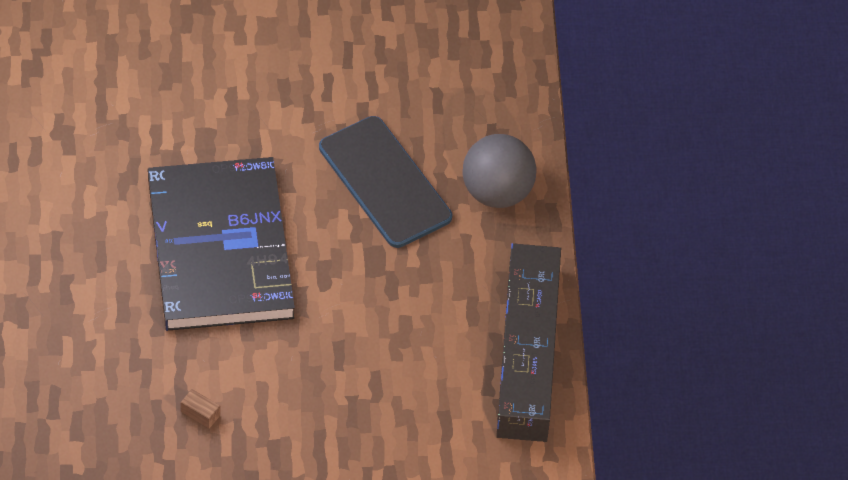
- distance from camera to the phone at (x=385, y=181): 3.51 meters.
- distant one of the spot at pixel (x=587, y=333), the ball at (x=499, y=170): The spot at pixel (x=587, y=333).
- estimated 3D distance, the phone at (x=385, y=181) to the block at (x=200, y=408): 0.31 meters.
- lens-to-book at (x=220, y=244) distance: 3.44 meters.
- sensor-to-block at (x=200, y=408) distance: 3.34 meters.
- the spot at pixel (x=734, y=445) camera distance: 4.22 meters.
